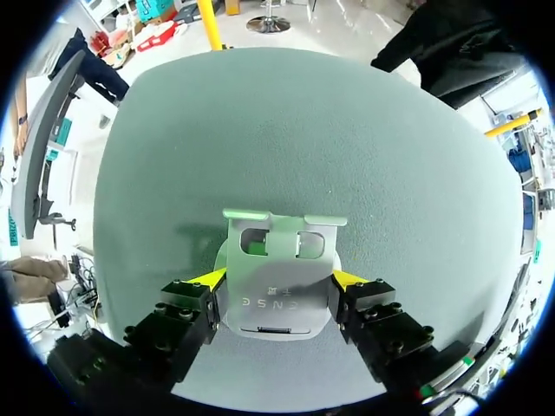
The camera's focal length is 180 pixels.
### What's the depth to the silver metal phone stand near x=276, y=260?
Depth: 3.7 in.

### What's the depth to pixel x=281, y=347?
Depth: 4.8 in.

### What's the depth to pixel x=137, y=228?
Depth: 4.8 in.

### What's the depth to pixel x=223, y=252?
Depth: 4.3 in.

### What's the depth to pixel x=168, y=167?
Depth: 5.0 in.

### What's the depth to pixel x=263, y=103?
Depth: 5.3 in.

